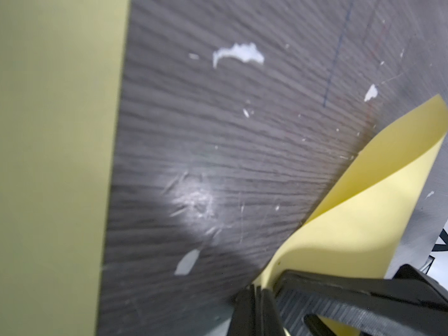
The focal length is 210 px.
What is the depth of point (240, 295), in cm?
8.8
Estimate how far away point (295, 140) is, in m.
0.08
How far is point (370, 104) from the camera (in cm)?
10.3
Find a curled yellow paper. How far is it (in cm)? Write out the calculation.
Location: (347, 239)
Endpoints: (337, 181), (401, 235)
Apparent span = √((401 − 337)² + (235 − 181)²) = 84 px
True span ≈ 4.2 cm
Distance from the camera = focal length × true span ÷ apparent span = 210 × 4.2 ÷ 84 = 10.5 cm
